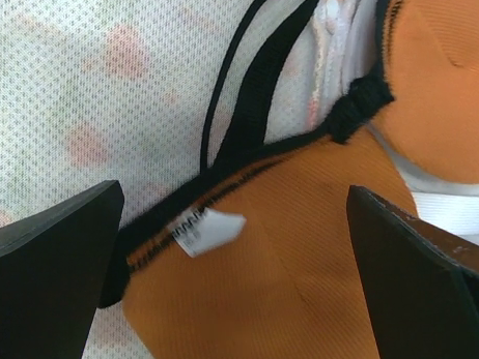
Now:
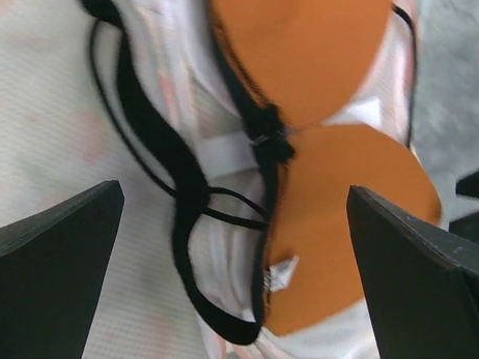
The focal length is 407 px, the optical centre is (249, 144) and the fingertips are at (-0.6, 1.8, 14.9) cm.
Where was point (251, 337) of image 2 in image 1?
out of view
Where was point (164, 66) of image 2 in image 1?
[318, 90]
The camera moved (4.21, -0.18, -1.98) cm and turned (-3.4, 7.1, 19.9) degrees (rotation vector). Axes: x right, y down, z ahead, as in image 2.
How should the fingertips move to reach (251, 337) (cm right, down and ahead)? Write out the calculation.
In image 1: out of view, so can't triangulate
Depth by eye ≈ 21.3 cm
Right of the camera = (x - centre x) × depth / focal length = (251 - 249) × 21.3 / 407 = 0.1 cm
Down from the camera = (y - centre y) × depth / focal length = (337 - 144) × 21.3 / 407 = 10.1 cm
From the fingertips = (right, down, depth) - fingertips = (0.1, 10.1, 21.3) - (-0.6, 1.8, 14.9) = (0.7, 8.3, 6.4) cm
Between the fingers? no
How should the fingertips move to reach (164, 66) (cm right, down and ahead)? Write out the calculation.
In image 1: (318, 90)
Lens distortion: small
Corrected for the turn = (318, 90) rotated by (3.4, -7.1, -19.9) degrees = (242, 55)
Parallax in x = 242 - 164 = 78 px
Pixels from centre = 242 - 249 = -7 px
Depth = (focal length × move right - pixels from centre × move ahead) / parallax = (407 × 4.21 - (-7) × (-1.98)) / 78 = (1713.47 - 13.86) / 78 = 1699.61 / 78 = 21.8 cm
Right of the camera = (x - centre x) × depth / focal length = (164 - 249) × 21.8 / 407 = -4.6 cm
Down from the camera = (y - centre y) × depth / focal length = (66 - 144) × 21.8 / 407 = -4.2 cm
From the fingertips = (right, down, depth) - fingertips = (-4.6, -4.2, 21.8) - (-0.6, 1.8, 14.9) = (-4.0, -6.0, 6.9) cm
Between the fingers? no
